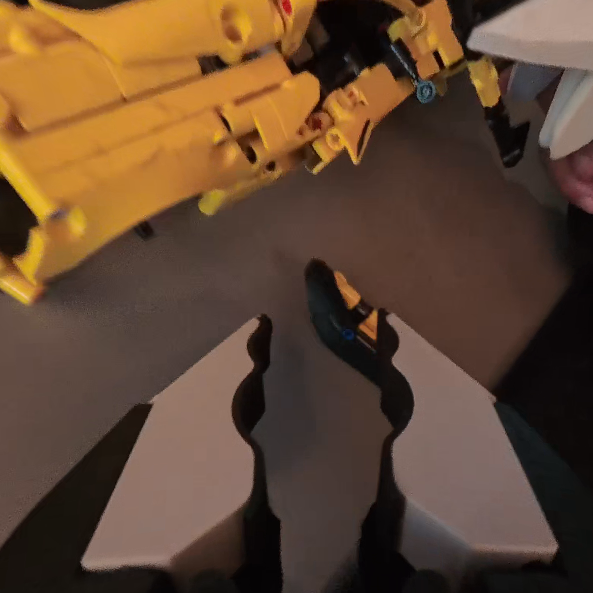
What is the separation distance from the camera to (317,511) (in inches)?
6.37

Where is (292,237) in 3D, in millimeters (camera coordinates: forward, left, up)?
(187, 0, 24)

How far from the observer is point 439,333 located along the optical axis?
0.22 metres

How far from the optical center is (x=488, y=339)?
234 millimetres

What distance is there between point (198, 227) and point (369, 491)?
133 mm

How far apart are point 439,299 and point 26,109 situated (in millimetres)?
186

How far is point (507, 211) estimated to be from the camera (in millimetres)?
268

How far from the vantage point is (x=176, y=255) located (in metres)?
0.16

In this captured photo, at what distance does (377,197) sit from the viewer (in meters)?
0.22

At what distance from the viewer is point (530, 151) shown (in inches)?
11.59

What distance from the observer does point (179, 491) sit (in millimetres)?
71

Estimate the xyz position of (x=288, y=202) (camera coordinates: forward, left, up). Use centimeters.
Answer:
(19.0, 0.2, 3.9)

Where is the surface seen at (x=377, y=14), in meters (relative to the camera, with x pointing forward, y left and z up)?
(0.176, -0.033, 0.106)

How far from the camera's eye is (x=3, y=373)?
12.8 centimetres
